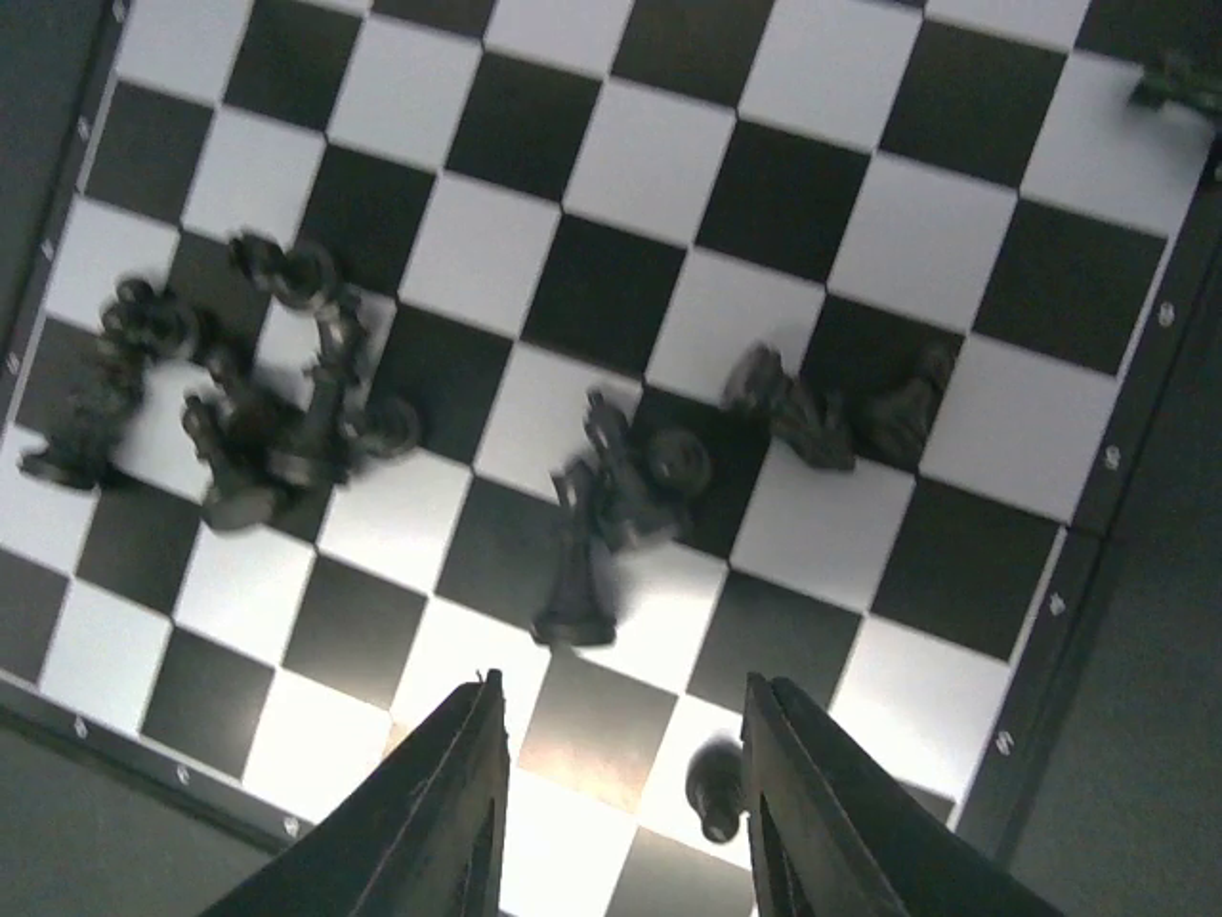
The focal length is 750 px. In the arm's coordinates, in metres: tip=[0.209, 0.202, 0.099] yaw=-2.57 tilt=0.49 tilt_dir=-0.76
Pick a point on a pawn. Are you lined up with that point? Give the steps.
Pawn: pixel (715, 774)
Going straight down, the gripper lands at: (665, 616)
Gap right in the picture ≈ 0.011 m
Gap up in the picture ≈ -0.034 m
Picture right, in the arm's axes = (cos(yaw), sin(yaw)) = (cos(-2.57), sin(-2.57)) = (-0.841, -0.541)
Picture up, in the arm's axes = (-sin(yaw), cos(yaw)) = (0.541, -0.841)
Move = gap right × picture right + gap up × picture up = 0.011 × (-0.841, -0.541) + (-0.034) × (0.541, -0.841) = (-0.028, 0.023) m
Target = tip + move = (0.209, 0.202) + (-0.028, 0.023) = (0.181, 0.225) m
Distance to move = √((-0.028)² + 0.023²) = 0.036 m
Lined up (within 0.02 m)? 0.036 ≥ 0.02, so no
